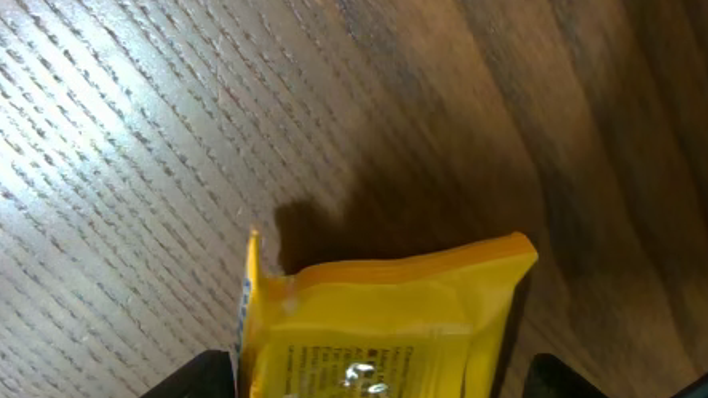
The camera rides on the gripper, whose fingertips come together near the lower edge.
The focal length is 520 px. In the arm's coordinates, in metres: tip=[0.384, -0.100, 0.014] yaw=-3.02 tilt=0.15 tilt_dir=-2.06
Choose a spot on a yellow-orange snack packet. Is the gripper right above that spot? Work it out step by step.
Yellow-orange snack packet: pixel (373, 333)
Spot straight below the gripper: (368, 374)
Error right in the picture ≈ 0.001 m
Error up in the picture ≈ 0.008 m
Picture right, in the arm's axes = (cos(yaw), sin(yaw)) = (cos(-3.02), sin(-3.02)) = (-0.993, -0.121)
Picture up, in the arm's axes = (-sin(yaw), cos(yaw)) = (0.121, -0.993)
Move = error right × picture right + error up × picture up = 0.001 × (-0.993, -0.121) + 0.008 × (0.121, -0.993) = (0.000, -0.008) m
New position = tip + move = (0.384, -0.100) + (0.000, -0.008) = (0.384, -0.108) m
Length of the move = √(0.000² + (-0.008)²) = 0.008 m
Lined up (within 0.02 m)? 0.008 < 0.02, so yes
